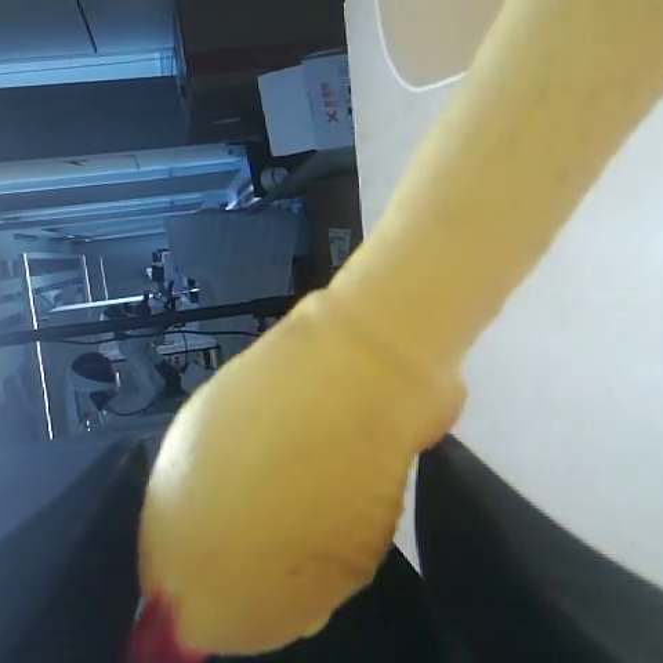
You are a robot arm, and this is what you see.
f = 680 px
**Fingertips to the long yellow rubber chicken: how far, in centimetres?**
2.6

